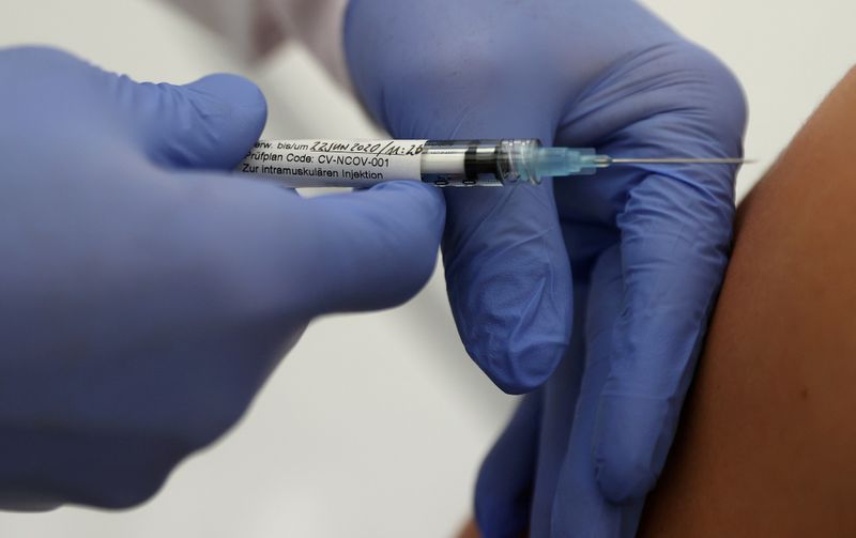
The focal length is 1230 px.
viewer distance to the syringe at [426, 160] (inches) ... 8
